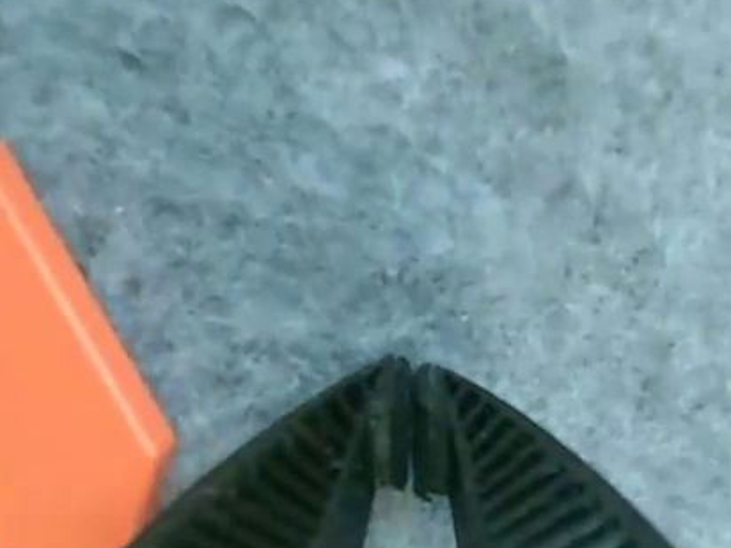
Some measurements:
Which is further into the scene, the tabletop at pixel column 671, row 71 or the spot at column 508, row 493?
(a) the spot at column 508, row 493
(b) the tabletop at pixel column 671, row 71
(b) the tabletop at pixel column 671, row 71

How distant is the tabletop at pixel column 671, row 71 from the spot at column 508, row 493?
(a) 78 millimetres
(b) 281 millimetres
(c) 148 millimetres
(a) 78 millimetres

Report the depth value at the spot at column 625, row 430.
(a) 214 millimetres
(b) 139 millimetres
(b) 139 millimetres

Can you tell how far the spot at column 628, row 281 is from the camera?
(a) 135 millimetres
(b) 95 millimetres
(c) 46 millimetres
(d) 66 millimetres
(a) 135 millimetres

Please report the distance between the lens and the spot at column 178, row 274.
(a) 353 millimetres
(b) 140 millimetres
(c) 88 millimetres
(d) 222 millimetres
(b) 140 millimetres

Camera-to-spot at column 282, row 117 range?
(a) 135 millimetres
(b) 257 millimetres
(a) 135 millimetres

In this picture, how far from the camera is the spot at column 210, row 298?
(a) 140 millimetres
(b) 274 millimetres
(a) 140 millimetres

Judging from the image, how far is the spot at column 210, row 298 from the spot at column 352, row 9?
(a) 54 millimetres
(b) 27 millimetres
(a) 54 millimetres

